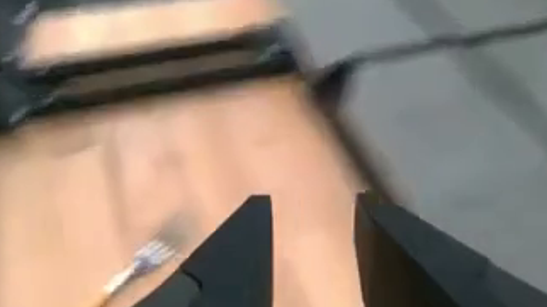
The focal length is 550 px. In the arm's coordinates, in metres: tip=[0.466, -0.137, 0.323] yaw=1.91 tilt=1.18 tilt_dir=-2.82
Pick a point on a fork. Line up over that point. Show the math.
Fork: pixel (131, 272)
Spot straight below the gripper: below the image
Gap right in the image ≈ -0.107 m
Gap up in the image ≈ 0.192 m
Image right, in the arm's axes = (cos(yaw), sin(yaw)) = (cos(1.91), sin(1.91)) = (-0.333, 0.943)
Image up, in the arm's axes = (-sin(yaw), cos(yaw)) = (-0.943, -0.333)
Move = gap right × image right + gap up × image up = -0.107 × (-0.333, 0.943) + 0.192 × (-0.943, -0.333) = (-0.145, -0.165) m
Target = tip + move = (0.466, -0.137) + (-0.145, -0.165) = (0.321, -0.302) m
Distance to move = √((-0.145)² + (-0.165)²) = 0.220 m
Already lined up (within 0.02 m)? 0.220 ≥ 0.02, so no
